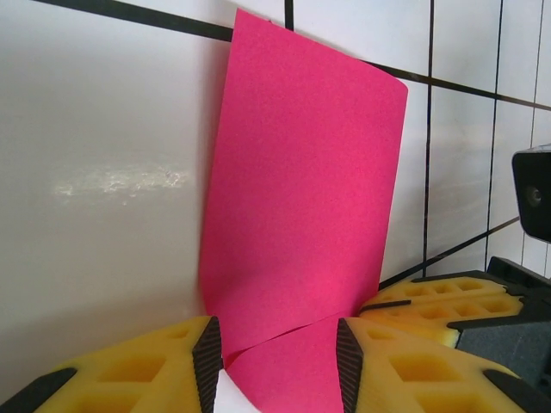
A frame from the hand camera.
(1) how far ahead along the gripper direction is the paper at (301, 189)
Solution: 0.042 metres
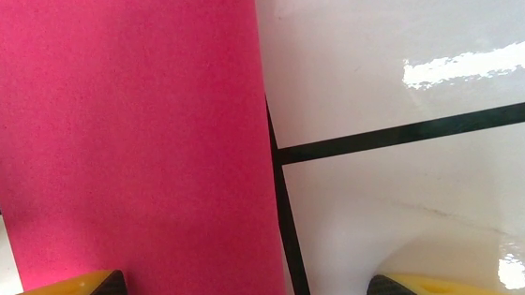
(2) how far ahead along the gripper direction is the paper at (122, 110)
Solution: 0.020 metres
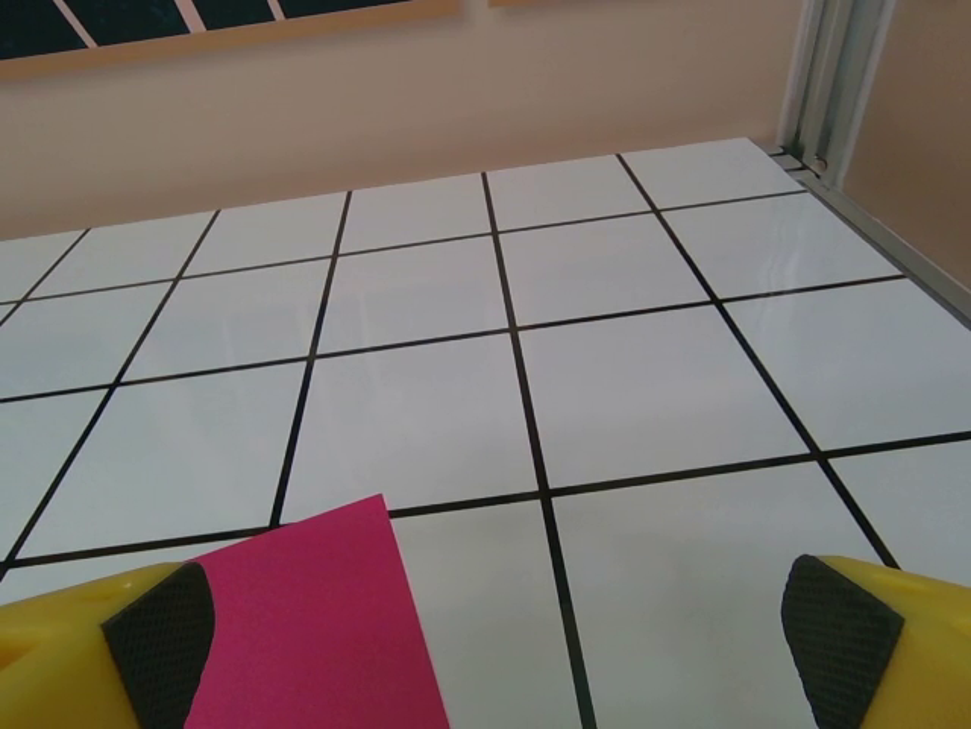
(3) how far ahead along the gripper direction is the sheet at (319, 638)
Solution: 0.061 metres
